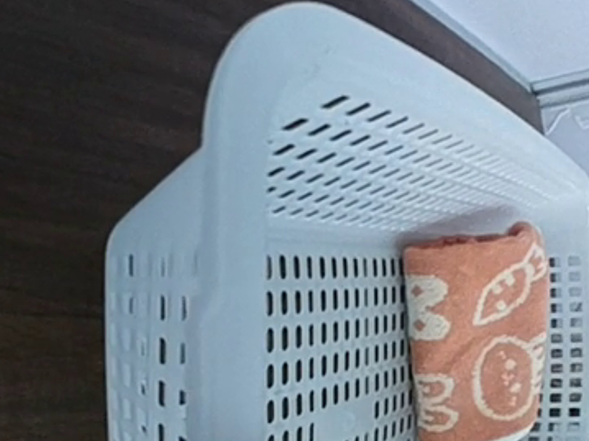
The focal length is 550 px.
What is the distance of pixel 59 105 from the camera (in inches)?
7.30

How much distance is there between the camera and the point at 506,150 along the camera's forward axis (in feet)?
0.731

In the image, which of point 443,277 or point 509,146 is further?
point 443,277

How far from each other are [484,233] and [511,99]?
0.292 m

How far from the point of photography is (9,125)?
6.68 inches

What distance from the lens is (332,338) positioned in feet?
0.876

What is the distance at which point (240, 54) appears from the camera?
0.096m

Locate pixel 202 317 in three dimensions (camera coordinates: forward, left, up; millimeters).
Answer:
(83, 14, -15)

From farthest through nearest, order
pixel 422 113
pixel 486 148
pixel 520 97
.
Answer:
1. pixel 520 97
2. pixel 486 148
3. pixel 422 113

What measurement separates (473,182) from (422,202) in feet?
0.089

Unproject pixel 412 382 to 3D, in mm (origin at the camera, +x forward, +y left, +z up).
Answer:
(323, -73, -98)

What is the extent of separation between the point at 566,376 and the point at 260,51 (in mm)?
332

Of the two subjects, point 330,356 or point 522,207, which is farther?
point 522,207

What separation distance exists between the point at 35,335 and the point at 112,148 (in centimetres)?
7.6

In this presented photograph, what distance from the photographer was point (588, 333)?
328mm

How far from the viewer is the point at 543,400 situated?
34.1 centimetres

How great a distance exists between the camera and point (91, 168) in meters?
0.193

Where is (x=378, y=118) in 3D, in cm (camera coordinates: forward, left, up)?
(16.2, -2.5, 3.0)

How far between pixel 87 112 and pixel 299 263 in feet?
0.380

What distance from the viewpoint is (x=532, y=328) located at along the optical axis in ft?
0.986

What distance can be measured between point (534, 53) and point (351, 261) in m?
0.413

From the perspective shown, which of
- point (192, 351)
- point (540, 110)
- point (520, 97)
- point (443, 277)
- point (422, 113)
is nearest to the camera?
point (192, 351)

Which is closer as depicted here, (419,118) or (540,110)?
(419,118)
